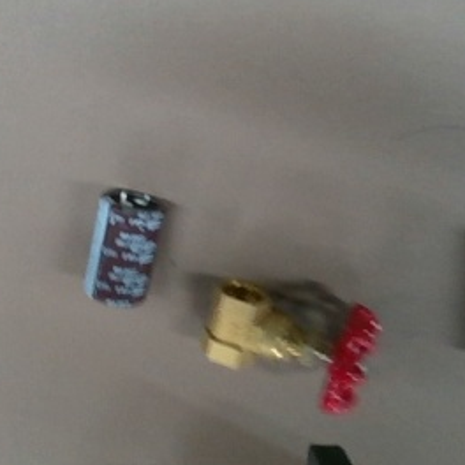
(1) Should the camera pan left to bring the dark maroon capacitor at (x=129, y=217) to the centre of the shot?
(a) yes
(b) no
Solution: a
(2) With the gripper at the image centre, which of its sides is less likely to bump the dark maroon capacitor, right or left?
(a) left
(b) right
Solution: b
